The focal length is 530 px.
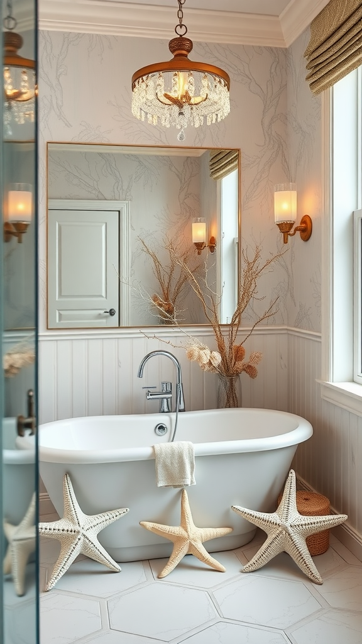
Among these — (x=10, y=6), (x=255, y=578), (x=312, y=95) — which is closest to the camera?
(x=10, y=6)

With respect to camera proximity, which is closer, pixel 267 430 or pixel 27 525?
pixel 27 525

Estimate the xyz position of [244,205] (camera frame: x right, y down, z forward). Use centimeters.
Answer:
(38, -69, 312)

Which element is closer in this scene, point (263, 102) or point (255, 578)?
point (255, 578)

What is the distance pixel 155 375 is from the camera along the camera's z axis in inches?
121

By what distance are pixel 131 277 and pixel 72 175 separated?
25.1 inches

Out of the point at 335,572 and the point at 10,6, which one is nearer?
the point at 10,6

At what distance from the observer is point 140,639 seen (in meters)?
1.86

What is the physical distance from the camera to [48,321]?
9.53ft

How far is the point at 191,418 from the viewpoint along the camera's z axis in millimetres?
2877

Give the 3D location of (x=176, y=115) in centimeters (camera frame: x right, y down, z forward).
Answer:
(-2, -84, 217)

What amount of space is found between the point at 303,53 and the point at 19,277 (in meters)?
2.59

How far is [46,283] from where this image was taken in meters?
2.89

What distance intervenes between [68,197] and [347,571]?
2293 mm

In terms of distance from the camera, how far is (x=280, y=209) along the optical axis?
113 inches

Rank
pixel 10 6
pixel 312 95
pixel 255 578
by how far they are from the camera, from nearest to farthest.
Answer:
pixel 10 6, pixel 255 578, pixel 312 95

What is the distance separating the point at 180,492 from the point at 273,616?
0.60 metres

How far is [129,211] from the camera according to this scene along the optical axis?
2.97 metres

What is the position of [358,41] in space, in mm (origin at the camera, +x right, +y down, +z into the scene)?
(728, -1149, 2174)

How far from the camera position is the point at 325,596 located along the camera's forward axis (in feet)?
6.96

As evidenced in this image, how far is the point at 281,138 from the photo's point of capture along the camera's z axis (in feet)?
10.4

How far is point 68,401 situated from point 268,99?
2106mm

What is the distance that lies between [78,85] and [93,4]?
414mm
